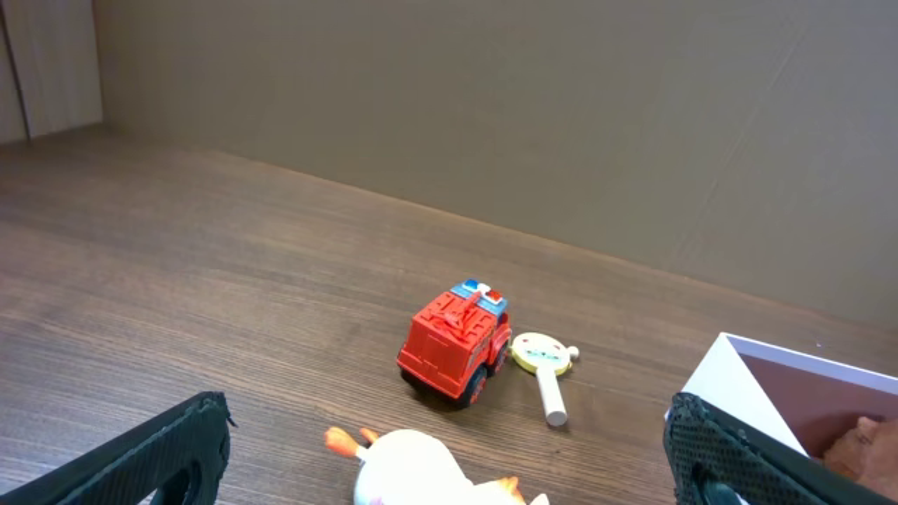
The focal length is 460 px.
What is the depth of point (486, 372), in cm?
33.7
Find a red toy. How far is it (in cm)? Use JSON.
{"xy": [453, 351], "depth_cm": 29.8}
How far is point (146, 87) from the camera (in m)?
0.604
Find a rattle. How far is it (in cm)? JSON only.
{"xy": [540, 355], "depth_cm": 38.8}
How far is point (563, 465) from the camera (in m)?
0.308
